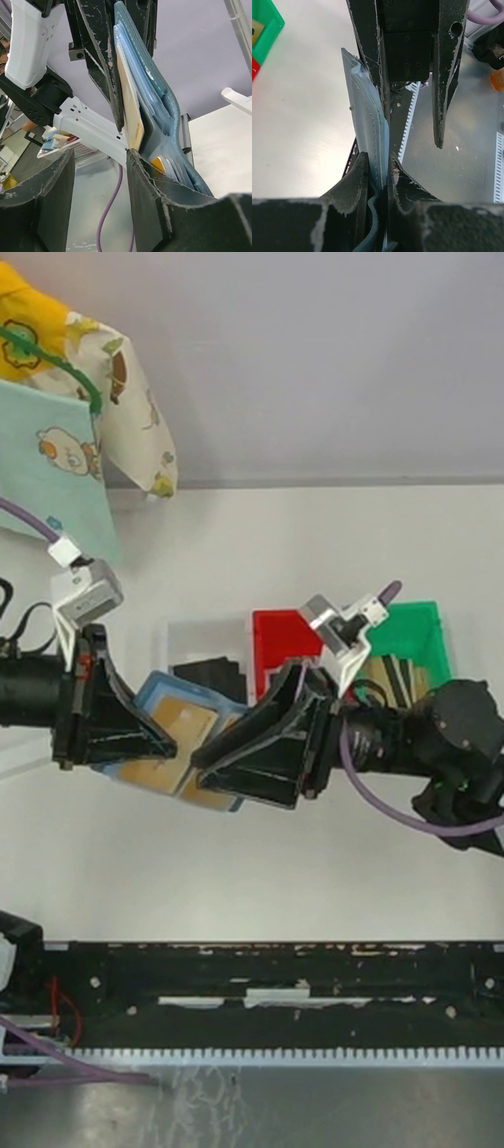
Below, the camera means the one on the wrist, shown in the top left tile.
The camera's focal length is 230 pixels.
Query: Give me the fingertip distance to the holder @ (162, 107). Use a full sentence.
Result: The holder @ (162, 107) sits 5.4 centimeters from the gripper's fingertips.
